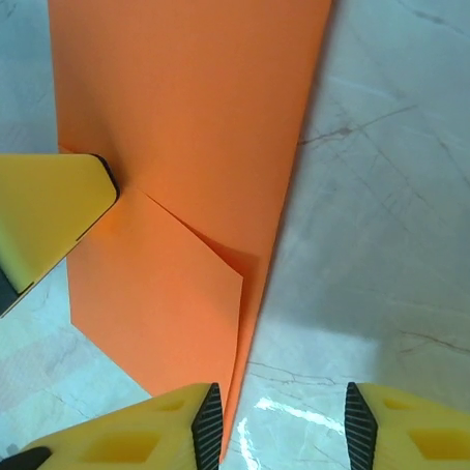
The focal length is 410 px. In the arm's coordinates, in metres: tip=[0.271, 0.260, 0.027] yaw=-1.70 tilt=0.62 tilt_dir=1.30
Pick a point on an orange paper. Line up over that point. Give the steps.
Orange paper: at (185, 92)
Where the gripper would land: (321, 364)
Offset right in the image ~ -0.039 m
Offset up in the image ~ 0.067 m
Image right, in the arm's axes = (cos(yaw), sin(yaw)) = (cos(-1.70), sin(-1.70)) = (-0.129, -0.992)
Image up, in the arm's axes = (-sin(yaw), cos(yaw)) = (0.992, -0.129)
Move = offset right * image right + offset up * image up = -0.039 * (-0.129, -0.992) + 0.067 * (0.992, -0.129) = (0.071, 0.030) m
Target = tip + move = (0.271, 0.260) + (0.071, 0.030) = (0.342, 0.290) m
Distance to move = sqrt(0.071**2 + 0.030**2) = 0.077 m
Lined up already (within 0.02 m)? 0.077 >= 0.02, so no
